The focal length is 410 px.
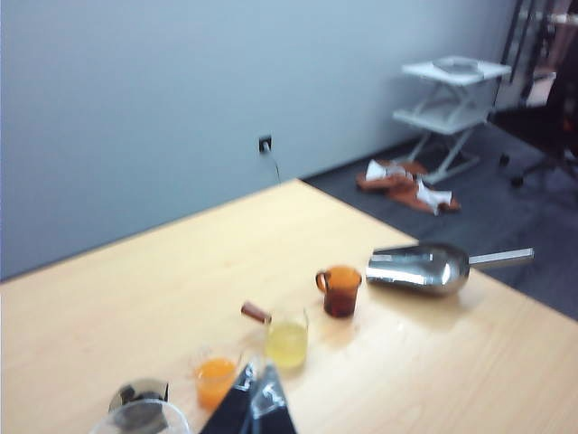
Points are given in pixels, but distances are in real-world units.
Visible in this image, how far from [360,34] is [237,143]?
43.22 inches

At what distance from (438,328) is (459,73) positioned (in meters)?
2.667

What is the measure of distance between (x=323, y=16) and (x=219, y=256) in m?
2.044

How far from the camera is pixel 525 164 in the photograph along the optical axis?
10.898ft

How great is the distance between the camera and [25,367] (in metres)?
0.541

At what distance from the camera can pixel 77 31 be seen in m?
1.560

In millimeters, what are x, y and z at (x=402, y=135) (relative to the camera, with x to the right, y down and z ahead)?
(884, -695, 3438)

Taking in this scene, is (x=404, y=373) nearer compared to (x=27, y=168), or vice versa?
(x=404, y=373)

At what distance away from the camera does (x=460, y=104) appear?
10.057 ft

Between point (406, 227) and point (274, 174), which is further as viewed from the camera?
point (274, 174)

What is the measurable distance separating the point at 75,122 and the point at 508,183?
2.789 m

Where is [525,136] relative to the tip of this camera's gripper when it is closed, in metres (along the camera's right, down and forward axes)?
(0.240, -0.120, 0.322)

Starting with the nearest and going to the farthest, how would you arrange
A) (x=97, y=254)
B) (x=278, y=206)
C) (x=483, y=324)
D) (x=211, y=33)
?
(x=483, y=324) → (x=97, y=254) → (x=278, y=206) → (x=211, y=33)

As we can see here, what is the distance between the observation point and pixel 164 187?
2115 millimetres

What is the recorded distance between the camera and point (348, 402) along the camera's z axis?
0.514m

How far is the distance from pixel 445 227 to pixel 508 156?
4.562 ft

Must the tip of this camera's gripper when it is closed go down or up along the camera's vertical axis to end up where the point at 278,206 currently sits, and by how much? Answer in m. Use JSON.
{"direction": "up", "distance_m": 0.065}

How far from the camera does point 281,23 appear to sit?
7.209ft

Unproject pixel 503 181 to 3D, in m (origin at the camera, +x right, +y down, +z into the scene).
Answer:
(1.523, -0.272, 3.037)

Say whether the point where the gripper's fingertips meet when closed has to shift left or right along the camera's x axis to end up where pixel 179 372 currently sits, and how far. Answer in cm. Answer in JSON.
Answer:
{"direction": "left", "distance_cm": 14.6}

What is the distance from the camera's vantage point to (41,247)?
1.809 meters

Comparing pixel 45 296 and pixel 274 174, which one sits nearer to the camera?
pixel 45 296

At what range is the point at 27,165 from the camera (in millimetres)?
1632

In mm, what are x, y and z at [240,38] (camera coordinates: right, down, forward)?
(-282, -902, 2067)

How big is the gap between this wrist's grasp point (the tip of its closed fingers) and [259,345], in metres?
0.517

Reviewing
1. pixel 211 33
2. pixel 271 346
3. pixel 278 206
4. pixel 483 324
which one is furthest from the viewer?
pixel 211 33

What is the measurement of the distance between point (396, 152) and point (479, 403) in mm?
3104
